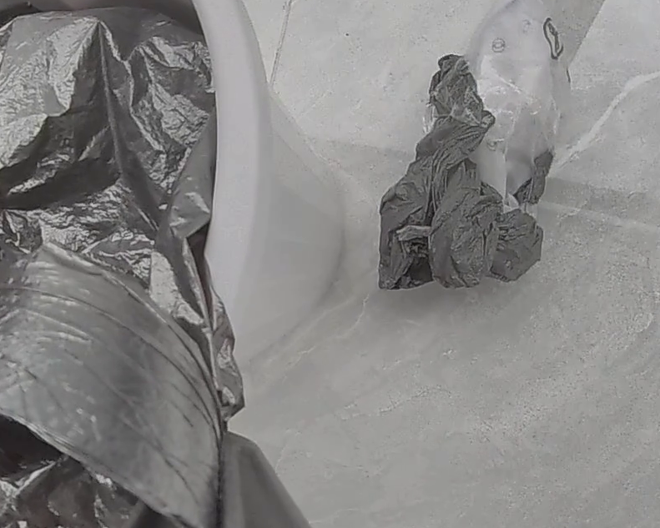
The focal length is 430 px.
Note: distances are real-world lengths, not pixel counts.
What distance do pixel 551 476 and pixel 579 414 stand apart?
47 mm

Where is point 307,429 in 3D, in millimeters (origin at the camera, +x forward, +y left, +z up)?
(325, 13, -126)

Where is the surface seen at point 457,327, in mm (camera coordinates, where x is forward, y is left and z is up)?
(304, -88, -44)

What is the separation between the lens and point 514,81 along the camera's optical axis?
0.228 m

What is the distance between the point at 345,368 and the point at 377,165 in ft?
0.484

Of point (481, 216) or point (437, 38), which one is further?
point (437, 38)

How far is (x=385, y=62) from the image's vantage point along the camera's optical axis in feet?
1.014

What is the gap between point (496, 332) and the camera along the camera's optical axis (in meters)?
0.298

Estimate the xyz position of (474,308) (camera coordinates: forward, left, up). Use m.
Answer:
(0.302, -0.099, -0.031)

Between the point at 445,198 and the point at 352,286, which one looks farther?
the point at 352,286

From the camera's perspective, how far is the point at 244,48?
0.295 ft

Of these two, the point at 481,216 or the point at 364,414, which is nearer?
the point at 481,216

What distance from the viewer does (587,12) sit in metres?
0.274

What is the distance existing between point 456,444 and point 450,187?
181 millimetres

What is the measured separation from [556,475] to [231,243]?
1.000 ft

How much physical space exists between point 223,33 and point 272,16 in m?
0.280

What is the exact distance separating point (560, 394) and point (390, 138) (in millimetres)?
211

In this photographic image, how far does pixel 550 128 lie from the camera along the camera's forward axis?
244 mm

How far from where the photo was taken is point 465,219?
0.724 ft

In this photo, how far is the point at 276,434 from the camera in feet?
1.085

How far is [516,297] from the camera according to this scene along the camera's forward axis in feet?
0.967
